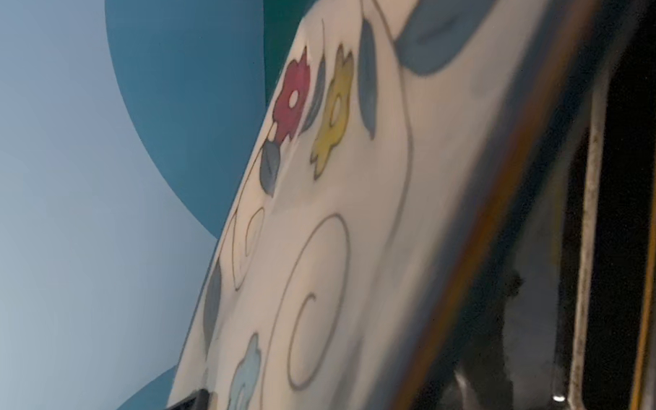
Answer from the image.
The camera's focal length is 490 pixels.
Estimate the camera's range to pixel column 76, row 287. 620 mm
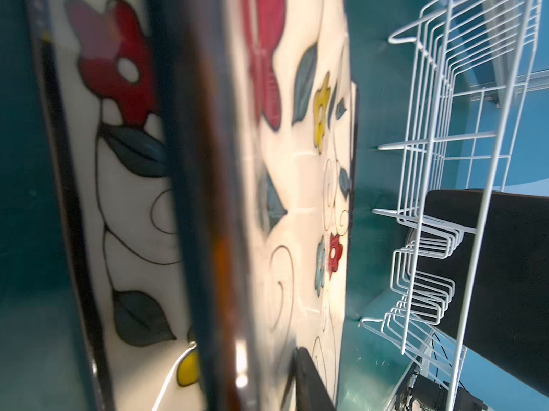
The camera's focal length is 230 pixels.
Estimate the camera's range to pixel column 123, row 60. 99 mm
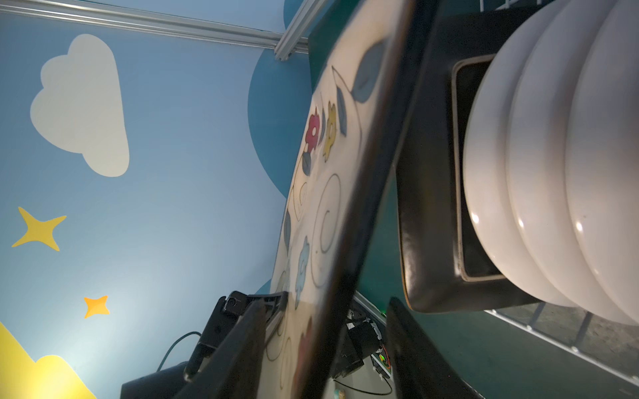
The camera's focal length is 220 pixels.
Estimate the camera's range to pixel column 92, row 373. 570 mm
